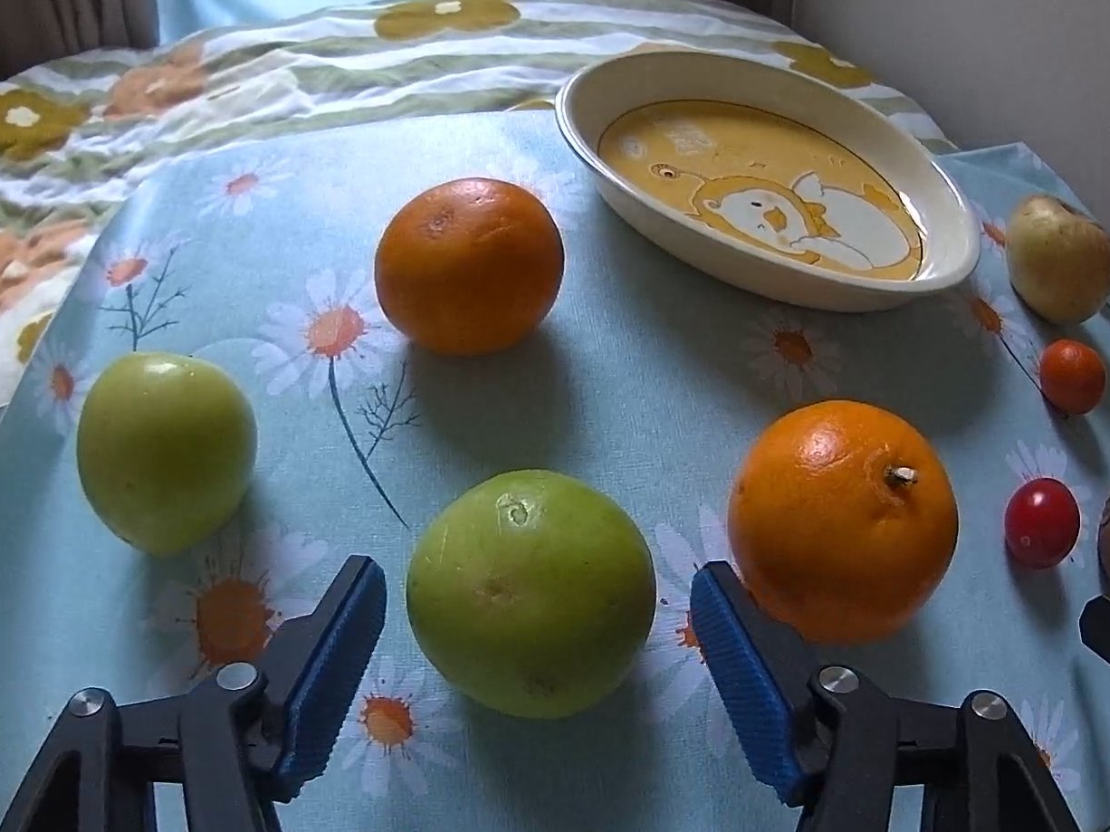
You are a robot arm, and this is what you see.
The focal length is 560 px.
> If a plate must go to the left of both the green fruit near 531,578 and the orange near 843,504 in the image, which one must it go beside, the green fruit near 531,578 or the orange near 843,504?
the green fruit
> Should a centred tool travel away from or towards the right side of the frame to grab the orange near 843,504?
towards
